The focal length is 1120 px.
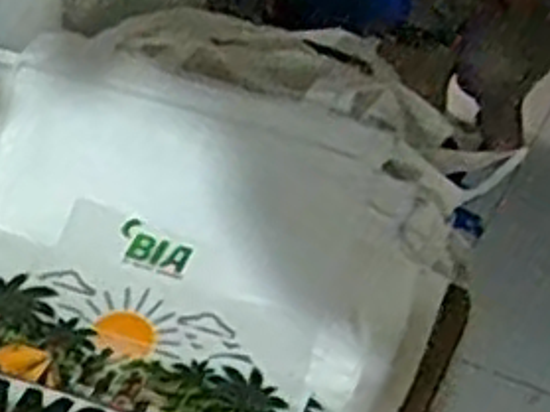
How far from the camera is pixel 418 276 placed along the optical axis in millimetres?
880

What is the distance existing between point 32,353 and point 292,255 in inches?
8.30

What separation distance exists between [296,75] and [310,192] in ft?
0.618

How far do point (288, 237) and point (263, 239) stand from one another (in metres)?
0.020

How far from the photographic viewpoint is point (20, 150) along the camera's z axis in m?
0.909

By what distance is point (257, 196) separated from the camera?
864 mm

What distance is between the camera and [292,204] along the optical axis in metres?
0.861

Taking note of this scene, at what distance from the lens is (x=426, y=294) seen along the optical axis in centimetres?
88.9

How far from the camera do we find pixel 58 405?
0.807 meters

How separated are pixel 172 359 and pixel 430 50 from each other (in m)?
2.033

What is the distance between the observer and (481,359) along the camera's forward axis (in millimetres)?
2040

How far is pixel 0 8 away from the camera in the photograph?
114.2 centimetres

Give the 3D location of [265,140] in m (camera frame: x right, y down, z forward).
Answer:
(-0.008, -0.049, 0.867)

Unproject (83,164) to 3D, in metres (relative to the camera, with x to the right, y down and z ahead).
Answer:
(-0.153, -0.032, 0.901)

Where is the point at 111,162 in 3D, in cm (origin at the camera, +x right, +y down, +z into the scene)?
(-13.0, -3.4, 89.6)

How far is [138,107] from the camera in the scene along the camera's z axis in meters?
0.893
